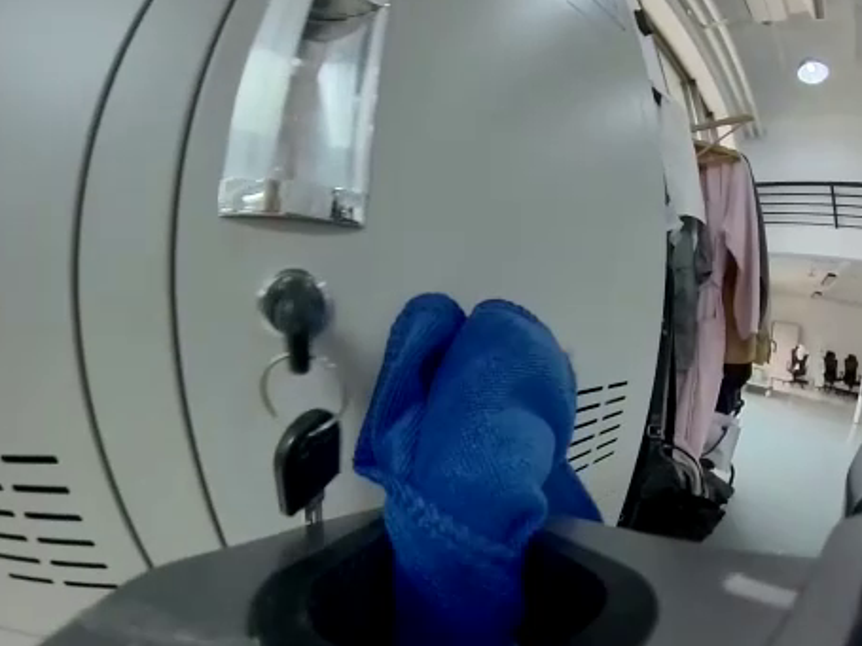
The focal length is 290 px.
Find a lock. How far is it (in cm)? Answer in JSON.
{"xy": [294, 302], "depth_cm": 7.2}
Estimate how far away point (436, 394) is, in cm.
8.7
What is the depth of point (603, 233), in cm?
14.2
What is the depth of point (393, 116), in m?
0.08
